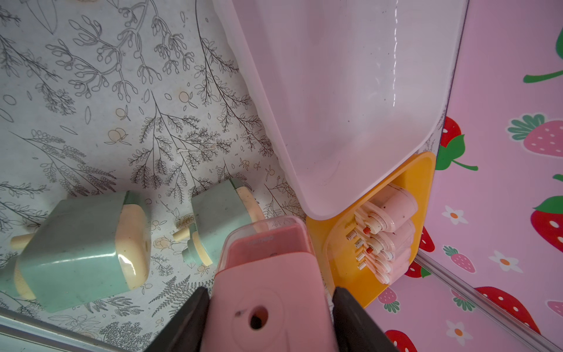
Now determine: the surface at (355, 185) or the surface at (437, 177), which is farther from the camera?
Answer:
the surface at (437, 177)
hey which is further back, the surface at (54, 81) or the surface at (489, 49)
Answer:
the surface at (489, 49)
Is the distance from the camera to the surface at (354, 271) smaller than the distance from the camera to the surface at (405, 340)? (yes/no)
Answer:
yes
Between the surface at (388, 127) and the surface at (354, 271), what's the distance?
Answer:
369 mm
